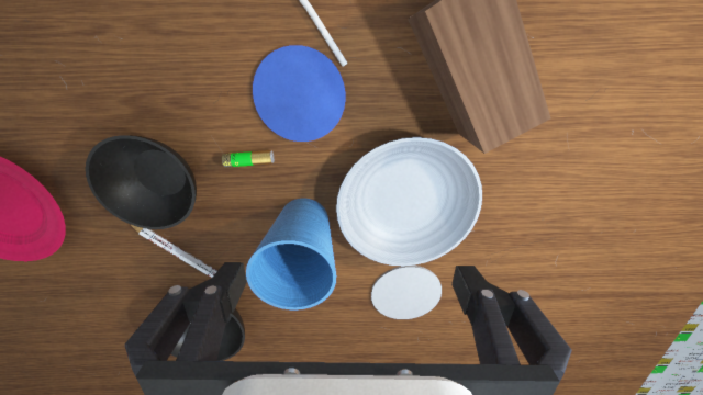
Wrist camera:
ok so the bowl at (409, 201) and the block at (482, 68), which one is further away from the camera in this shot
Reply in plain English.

It would be the bowl.

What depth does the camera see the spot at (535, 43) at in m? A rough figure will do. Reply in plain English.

Depth: 0.27 meters.

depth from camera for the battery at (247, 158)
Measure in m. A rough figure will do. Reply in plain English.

About 0.30 meters.

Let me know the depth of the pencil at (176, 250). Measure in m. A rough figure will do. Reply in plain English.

That's 0.36 meters.

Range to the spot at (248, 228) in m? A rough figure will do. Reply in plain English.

The depth is 0.36 meters.

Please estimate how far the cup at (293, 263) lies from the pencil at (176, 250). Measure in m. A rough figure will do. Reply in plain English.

Approximately 0.15 meters.

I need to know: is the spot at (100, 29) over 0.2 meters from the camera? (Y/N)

Y

